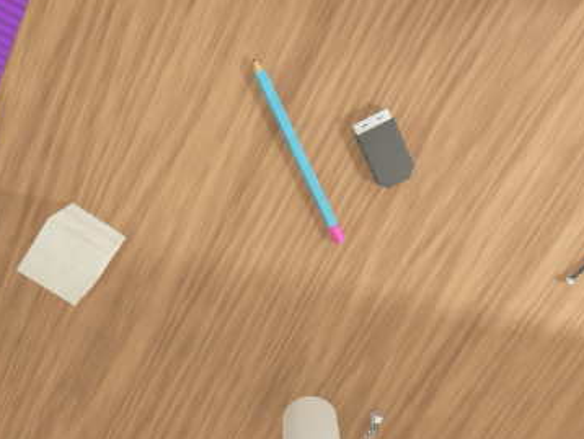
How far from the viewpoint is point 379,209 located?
36.5 cm

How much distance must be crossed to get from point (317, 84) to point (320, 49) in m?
0.02

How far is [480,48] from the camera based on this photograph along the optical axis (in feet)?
1.12

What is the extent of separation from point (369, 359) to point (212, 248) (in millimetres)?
135

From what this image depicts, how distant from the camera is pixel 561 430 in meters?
0.41

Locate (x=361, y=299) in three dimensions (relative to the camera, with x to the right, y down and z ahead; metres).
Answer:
(0.047, 0.055, 0.381)

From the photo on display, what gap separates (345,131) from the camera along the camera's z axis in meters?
0.35

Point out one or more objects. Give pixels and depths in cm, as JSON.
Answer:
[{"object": "pencil", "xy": [297, 152], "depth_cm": 34.9}, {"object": "plug", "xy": [384, 149], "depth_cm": 34.7}, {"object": "block", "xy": [70, 253], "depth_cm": 33.0}, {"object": "bolt", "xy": [374, 425], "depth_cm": 40.0}]

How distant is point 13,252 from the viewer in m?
0.37

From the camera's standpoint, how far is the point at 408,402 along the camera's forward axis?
1.318 ft

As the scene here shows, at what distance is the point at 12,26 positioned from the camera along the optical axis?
3.173 feet

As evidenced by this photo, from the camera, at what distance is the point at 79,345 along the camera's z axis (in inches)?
15.28

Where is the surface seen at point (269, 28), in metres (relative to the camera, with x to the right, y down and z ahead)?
(-0.013, -0.112, 0.337)
